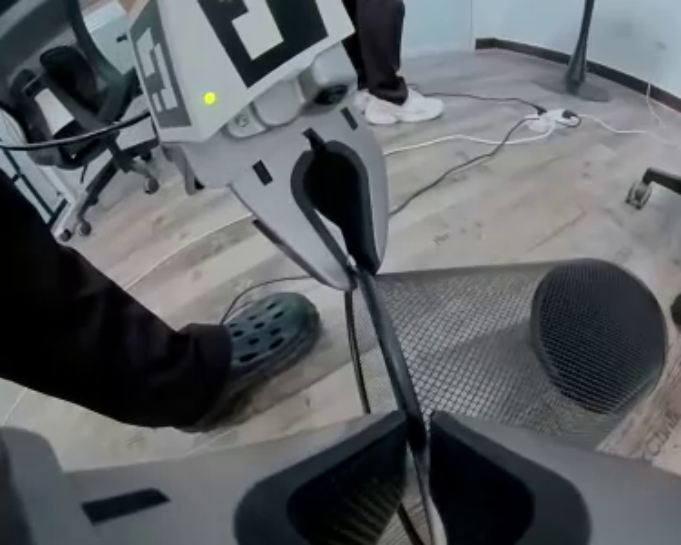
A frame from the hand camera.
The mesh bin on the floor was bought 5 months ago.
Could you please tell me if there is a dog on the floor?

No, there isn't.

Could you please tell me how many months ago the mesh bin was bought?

5 months ago.

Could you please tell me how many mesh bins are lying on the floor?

There is one mesh bin lying on the floor.

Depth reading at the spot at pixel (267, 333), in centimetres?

39.7 cm.

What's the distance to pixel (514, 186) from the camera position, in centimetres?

55.1 cm.

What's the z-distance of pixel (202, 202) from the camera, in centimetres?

84.0 cm.

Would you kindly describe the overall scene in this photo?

Two grey grippers with black finger pads are holding a thin dark strip or cable above a wood-look floor. A metal mesh bin lies on its side nearby, and parts of two people's legs and shoes are visible. An office chair and several cables can be seen in the background.

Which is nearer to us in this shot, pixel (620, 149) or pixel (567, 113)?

Pixel (620, 149).

